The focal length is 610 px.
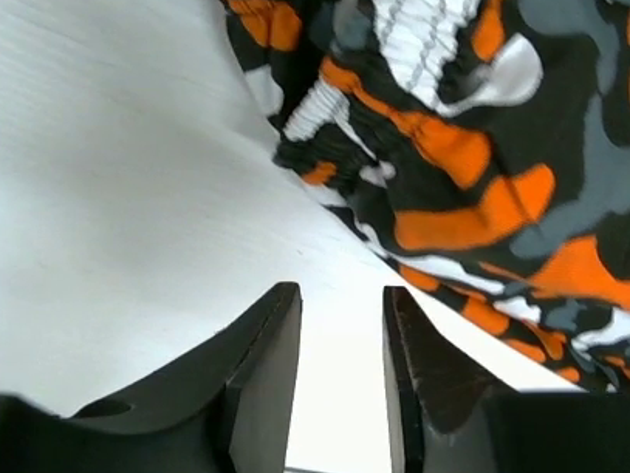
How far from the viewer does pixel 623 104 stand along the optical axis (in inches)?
5.89

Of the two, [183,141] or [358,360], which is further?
[358,360]

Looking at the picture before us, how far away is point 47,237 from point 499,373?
0.695ft

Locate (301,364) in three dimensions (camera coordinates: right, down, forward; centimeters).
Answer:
(-0.6, 5.7, 27.3)

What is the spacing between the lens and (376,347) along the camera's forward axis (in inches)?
10.69

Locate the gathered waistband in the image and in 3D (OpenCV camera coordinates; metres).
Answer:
[420,8], at (0.022, -0.048, 0.126)

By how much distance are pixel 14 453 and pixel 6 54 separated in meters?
0.167

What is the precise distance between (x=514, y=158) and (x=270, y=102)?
0.235ft

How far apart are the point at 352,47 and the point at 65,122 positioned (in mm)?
101

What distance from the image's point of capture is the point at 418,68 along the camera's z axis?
13.3 centimetres

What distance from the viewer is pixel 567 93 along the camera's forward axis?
0.452 ft

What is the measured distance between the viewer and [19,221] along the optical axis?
211 millimetres

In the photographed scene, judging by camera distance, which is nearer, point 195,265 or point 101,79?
point 101,79

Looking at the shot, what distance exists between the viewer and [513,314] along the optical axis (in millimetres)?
237

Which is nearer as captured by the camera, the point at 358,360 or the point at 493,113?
the point at 493,113

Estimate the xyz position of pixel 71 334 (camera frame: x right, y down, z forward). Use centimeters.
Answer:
(-9.5, 3.8, 24.5)

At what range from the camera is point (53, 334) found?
0.801 ft

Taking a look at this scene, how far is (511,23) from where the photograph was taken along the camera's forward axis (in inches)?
5.06
